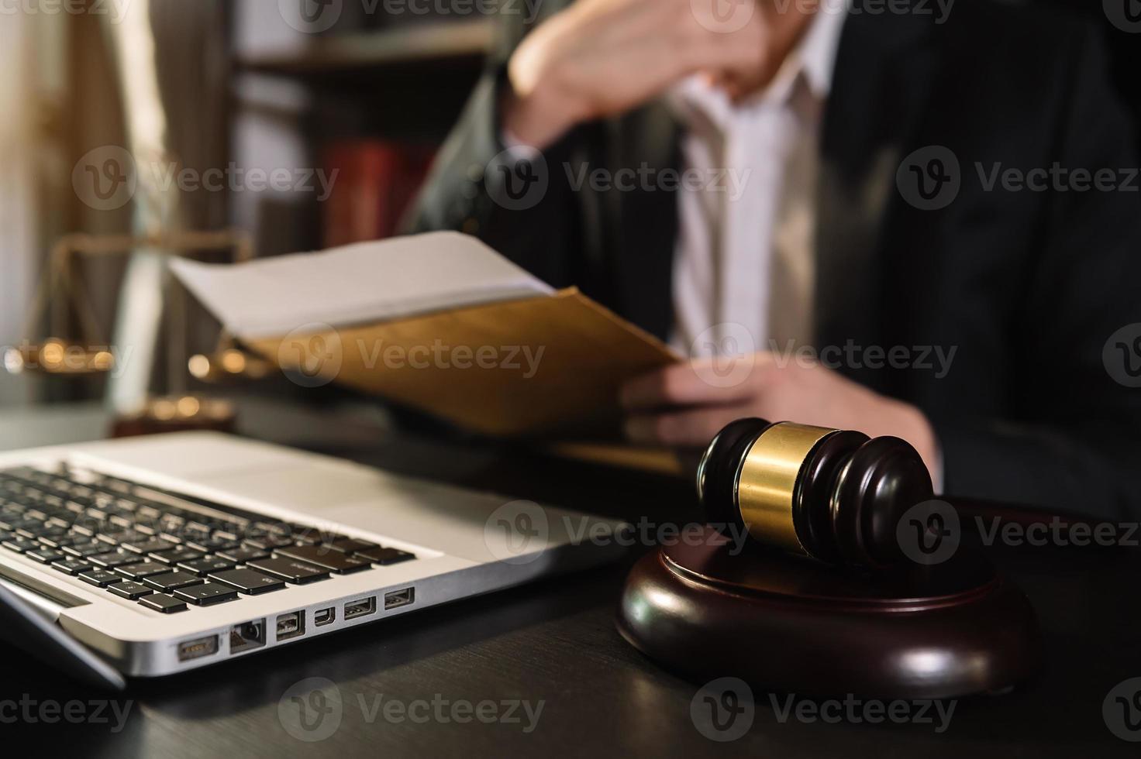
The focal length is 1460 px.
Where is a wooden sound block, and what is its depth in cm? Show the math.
Pixel: (827, 623)
Edges: (622, 603), (1036, 640)
Size in the image = sqrt((1036 - 622)^2 + (640 - 603)^2) = 416 px
Actual size ≈ 11.0 cm
Depth = focal length * actual size / size in the image = 1460 * 11.0 / 416 = 38.6 cm
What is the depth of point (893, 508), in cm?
38.8
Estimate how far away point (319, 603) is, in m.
0.41
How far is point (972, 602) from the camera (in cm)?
39.0
